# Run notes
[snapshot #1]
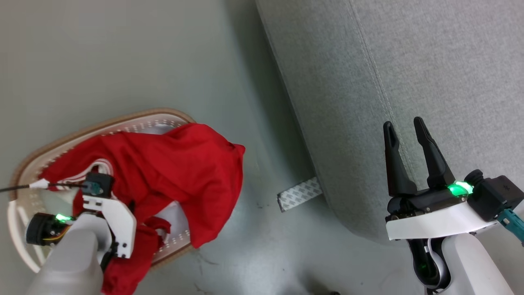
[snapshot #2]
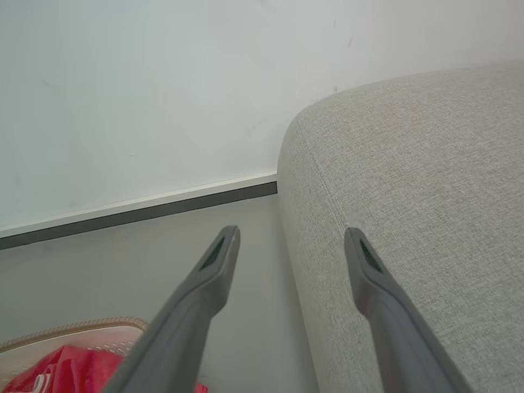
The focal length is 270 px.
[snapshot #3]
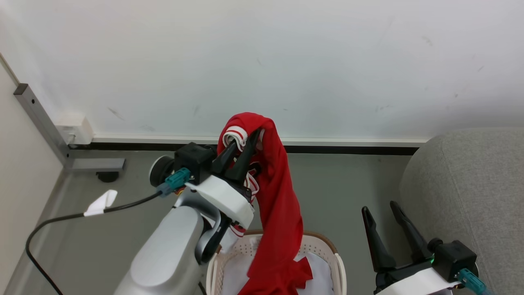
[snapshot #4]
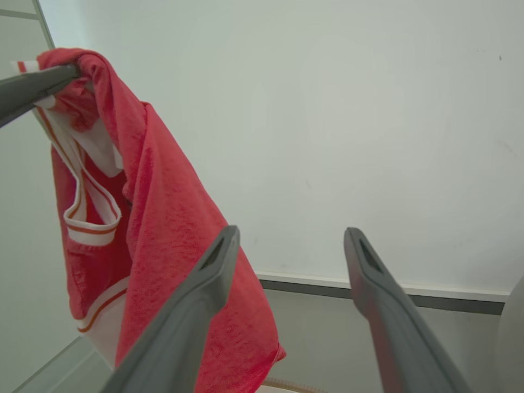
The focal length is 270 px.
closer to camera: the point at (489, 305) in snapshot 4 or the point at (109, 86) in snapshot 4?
Pretty sure it's the point at (109, 86) in snapshot 4.
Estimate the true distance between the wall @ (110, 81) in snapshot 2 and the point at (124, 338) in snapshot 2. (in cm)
It comes to 45.9 centimetres.
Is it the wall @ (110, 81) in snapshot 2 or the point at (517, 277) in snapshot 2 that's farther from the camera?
Probably the wall @ (110, 81) in snapshot 2.
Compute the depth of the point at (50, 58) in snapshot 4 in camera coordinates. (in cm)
Maybe 19.8 centimetres.
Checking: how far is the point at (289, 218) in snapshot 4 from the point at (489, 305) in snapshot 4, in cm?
It comes to 56.1 centimetres.
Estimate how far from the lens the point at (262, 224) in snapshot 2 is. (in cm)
Roughly 67.2 centimetres from the viewpoint.
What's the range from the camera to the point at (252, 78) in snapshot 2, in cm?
I'd estimate 56.2 centimetres.
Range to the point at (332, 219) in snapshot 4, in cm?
About 69.6 centimetres.
